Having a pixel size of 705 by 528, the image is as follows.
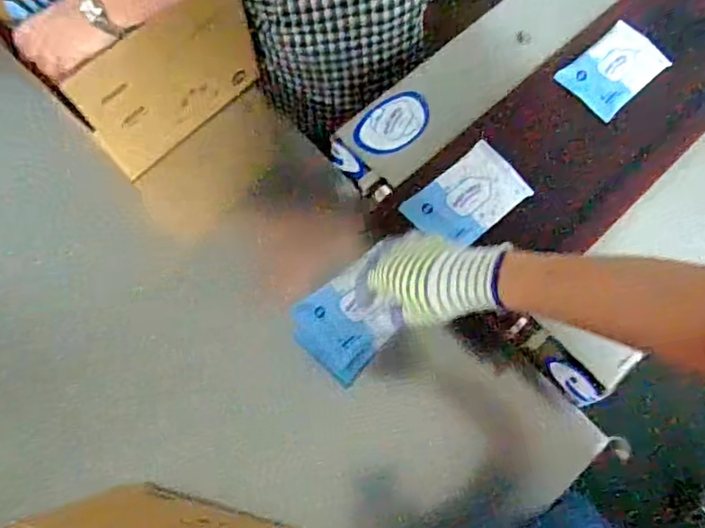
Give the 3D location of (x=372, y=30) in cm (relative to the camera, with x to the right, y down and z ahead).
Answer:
(2.9, -30.1, 76.9)

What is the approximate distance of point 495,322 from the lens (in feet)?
2.119

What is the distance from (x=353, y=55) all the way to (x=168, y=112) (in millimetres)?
256

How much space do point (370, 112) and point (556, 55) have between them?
27.7cm

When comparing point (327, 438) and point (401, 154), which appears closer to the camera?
point (401, 154)

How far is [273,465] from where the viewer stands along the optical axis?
37.92 inches

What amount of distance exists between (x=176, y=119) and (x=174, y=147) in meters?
0.052

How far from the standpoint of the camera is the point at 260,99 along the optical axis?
845mm

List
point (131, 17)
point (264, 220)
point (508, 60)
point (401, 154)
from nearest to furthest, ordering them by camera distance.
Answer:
point (131, 17), point (401, 154), point (508, 60), point (264, 220)

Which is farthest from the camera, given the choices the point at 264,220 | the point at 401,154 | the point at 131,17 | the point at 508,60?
the point at 264,220

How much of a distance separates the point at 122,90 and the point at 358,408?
0.571 meters

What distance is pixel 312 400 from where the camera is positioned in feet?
3.170

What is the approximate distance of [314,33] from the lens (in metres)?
0.767

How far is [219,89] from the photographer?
79.7 centimetres

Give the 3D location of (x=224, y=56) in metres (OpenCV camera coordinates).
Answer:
(-0.158, -0.259, 0.759)

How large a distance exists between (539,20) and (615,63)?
11.9 cm

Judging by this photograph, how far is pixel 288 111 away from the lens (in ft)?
2.843

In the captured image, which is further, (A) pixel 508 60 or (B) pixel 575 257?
(A) pixel 508 60

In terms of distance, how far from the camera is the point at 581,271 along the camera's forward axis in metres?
0.612

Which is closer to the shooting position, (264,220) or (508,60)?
(508,60)

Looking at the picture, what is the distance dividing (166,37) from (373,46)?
269 mm

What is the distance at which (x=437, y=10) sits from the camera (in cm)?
134.1

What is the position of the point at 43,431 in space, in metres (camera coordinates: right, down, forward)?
(-0.516, 0.285, 1.021)
